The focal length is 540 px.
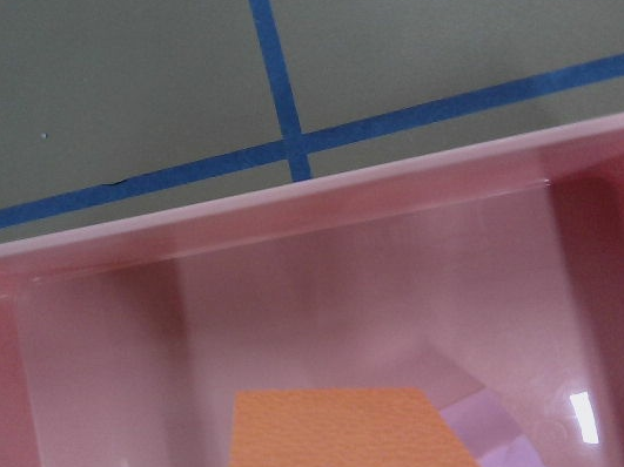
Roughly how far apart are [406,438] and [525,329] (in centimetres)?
14.5

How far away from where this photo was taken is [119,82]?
11.25 inches

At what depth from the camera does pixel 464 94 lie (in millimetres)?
264

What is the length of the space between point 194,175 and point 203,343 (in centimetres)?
8.6

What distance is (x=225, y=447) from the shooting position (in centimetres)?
27.1

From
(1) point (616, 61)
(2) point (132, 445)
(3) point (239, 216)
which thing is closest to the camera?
(3) point (239, 216)

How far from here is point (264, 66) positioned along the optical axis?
0.906 feet

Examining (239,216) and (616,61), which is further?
(616,61)

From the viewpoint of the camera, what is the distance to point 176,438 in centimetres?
27.4

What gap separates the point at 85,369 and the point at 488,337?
0.204 metres

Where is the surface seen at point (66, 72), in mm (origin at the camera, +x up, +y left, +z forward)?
(87, 133, 289)

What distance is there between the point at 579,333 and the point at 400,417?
14.9cm

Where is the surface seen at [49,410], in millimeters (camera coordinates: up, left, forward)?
(-94, 139, 283)

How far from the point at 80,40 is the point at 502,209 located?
0.772 feet

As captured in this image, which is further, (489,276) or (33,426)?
(33,426)

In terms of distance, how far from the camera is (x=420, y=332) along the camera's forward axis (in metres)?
0.261

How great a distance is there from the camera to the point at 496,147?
0.159 m

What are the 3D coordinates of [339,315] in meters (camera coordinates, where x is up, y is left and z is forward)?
(-0.040, -0.013, 0.265)

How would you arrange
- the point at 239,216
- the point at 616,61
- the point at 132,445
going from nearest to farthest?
1. the point at 239,216
2. the point at 616,61
3. the point at 132,445

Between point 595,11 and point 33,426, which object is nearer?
point 595,11

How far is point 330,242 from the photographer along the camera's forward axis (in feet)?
0.874

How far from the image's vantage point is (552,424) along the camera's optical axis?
0.253 meters

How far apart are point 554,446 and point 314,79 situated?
210 mm
